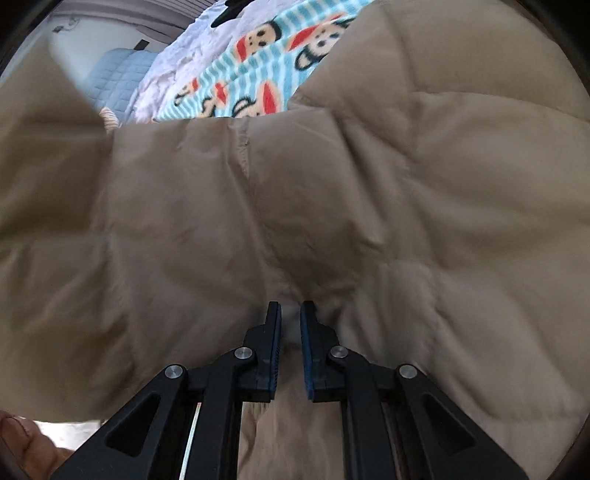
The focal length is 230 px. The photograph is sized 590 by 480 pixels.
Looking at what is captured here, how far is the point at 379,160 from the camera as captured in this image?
0.090 metres

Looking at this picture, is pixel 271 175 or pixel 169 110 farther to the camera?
pixel 169 110

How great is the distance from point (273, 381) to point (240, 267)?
0.230ft

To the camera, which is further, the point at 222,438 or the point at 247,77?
the point at 247,77

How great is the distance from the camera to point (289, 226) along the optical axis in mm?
120

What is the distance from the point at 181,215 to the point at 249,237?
0.043 m

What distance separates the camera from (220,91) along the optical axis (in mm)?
256

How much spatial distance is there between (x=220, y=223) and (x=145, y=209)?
49 millimetres

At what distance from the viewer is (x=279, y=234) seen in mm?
126

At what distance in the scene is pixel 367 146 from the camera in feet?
0.308

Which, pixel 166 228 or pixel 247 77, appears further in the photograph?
pixel 247 77

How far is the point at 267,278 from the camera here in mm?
132

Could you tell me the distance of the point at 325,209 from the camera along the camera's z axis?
0.347 feet

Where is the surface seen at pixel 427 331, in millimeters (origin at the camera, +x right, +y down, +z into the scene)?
(56, 32, 75)

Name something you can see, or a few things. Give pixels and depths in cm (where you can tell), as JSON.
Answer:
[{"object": "lifted sleeve", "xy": [44, 177]}, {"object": "blue headboard", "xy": [118, 78]}, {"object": "tan puffer jacket", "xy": [406, 192], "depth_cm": 8.3}]

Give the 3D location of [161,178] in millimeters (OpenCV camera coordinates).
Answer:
(-81, -46, 122)

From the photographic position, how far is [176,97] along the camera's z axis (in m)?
0.330

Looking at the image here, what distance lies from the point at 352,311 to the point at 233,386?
0.218ft
